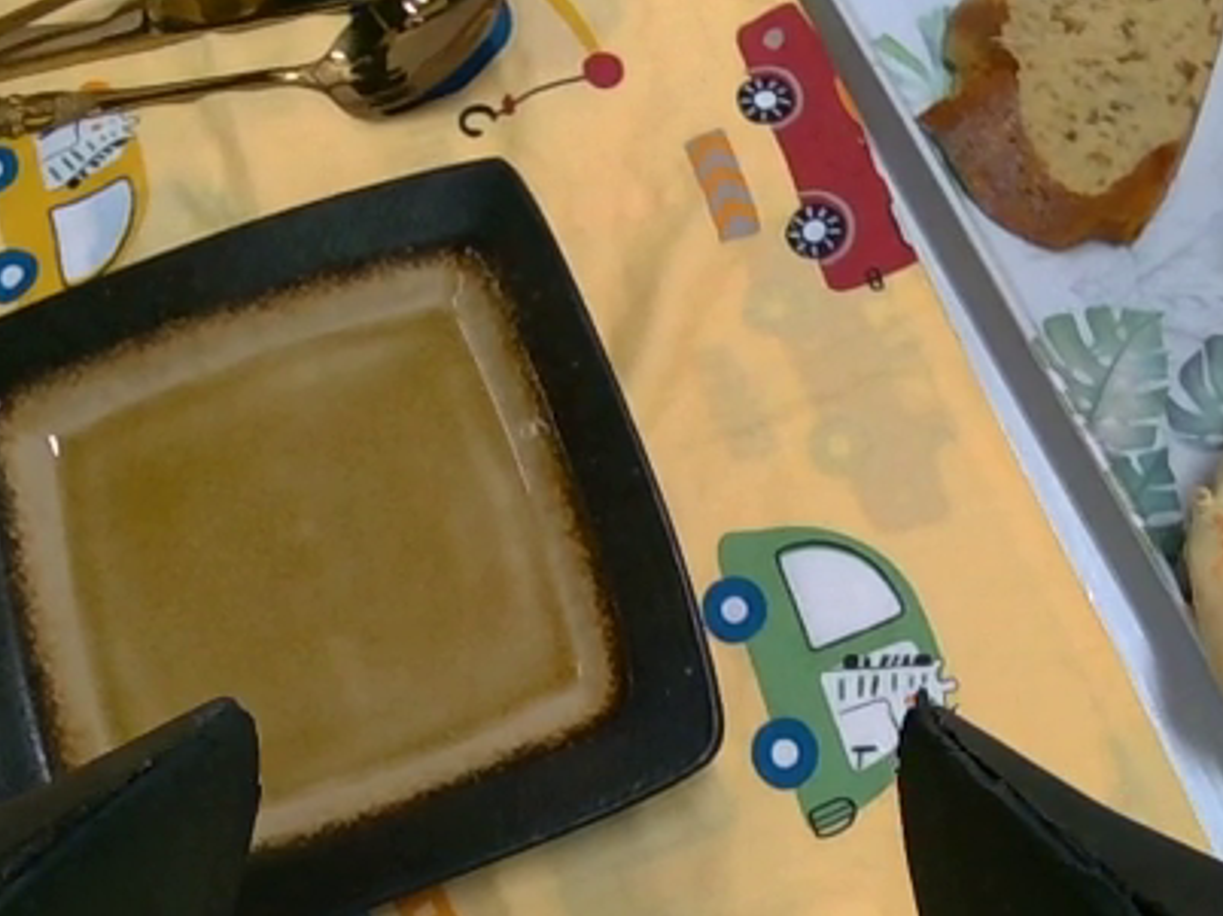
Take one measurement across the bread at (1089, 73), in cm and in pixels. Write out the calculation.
True span ~ 7.8 cm
Edge pixels: (951, 29), (1200, 109)
Apparent span = sqrt((1200 - 951)**2 + (109 - 29)**2) = 262 px
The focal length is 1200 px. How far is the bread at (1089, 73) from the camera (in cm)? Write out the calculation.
Depth = focal length * true span / apparent span = 1200 * 7.8 / 262 = 35.7 cm
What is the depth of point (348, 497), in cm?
34.6
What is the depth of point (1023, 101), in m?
0.343
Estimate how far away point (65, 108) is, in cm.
39.5
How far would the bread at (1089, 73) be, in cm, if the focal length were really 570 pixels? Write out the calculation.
Depth = focal length * true span / apparent span = 570 * 7.8 / 262 = 17.0 cm
